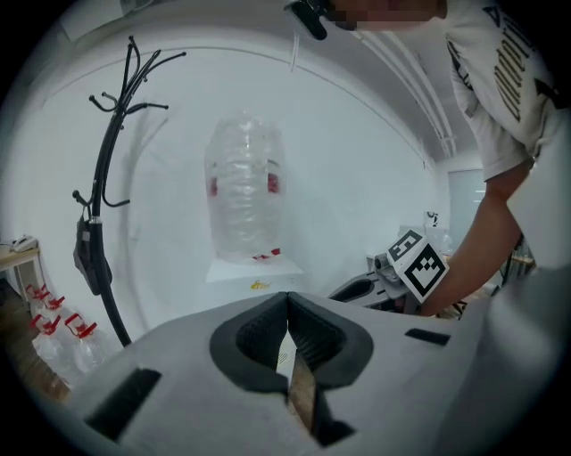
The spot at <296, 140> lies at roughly 693 mm from the camera.
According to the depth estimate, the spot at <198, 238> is 544 mm from the camera.
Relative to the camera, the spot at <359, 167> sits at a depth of 892 mm.
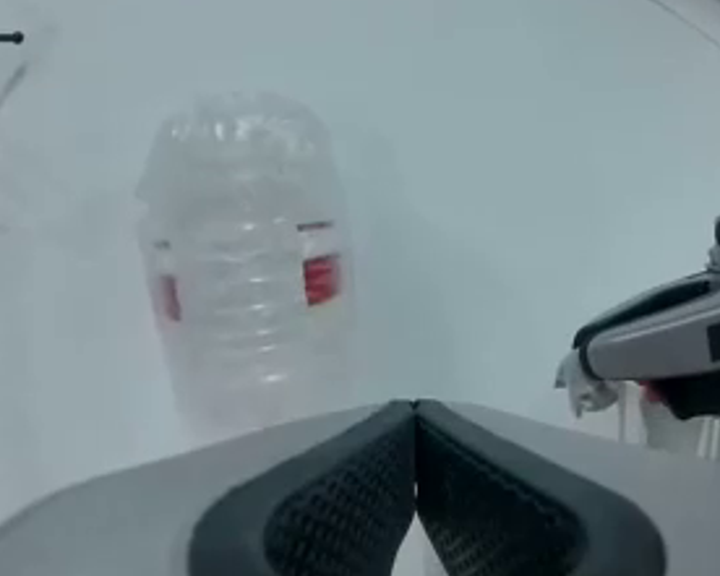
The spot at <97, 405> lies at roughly 650 mm from the camera.
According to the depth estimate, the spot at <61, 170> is 592 mm from the camera.
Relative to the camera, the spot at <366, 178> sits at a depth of 770 mm.
